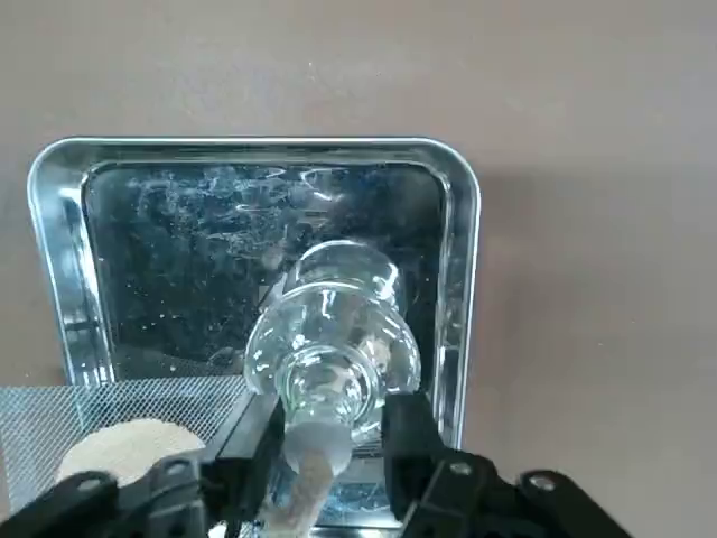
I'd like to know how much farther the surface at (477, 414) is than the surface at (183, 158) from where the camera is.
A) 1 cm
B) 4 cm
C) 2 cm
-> B)
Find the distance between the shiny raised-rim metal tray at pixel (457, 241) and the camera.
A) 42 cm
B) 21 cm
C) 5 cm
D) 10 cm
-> B)
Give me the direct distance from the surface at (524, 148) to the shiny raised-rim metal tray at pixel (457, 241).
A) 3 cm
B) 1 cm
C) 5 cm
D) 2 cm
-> C)
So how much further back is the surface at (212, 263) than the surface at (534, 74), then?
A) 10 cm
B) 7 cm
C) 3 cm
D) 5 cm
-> C)
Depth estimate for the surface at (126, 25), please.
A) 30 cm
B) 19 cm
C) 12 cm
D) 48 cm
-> B)
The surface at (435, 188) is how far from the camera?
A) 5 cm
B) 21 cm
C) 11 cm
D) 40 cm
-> B)
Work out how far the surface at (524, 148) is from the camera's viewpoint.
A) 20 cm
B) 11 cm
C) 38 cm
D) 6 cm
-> A)
